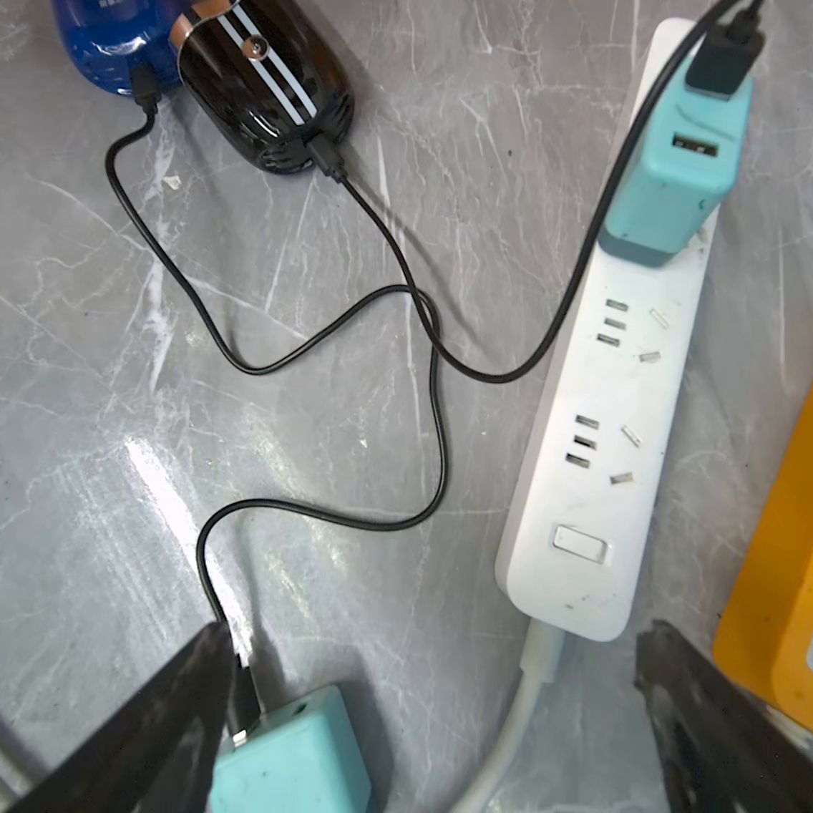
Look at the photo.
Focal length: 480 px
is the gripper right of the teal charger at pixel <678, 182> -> No
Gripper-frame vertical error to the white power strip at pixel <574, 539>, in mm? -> Down by 26 mm
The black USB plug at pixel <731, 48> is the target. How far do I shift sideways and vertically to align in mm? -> Right by 73 mm, then up by 102 mm
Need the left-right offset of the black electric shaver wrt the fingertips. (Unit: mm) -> Left by 68 mm
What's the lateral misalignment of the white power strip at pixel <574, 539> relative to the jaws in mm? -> Right by 43 mm
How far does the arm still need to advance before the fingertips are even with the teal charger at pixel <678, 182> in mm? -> 76 mm
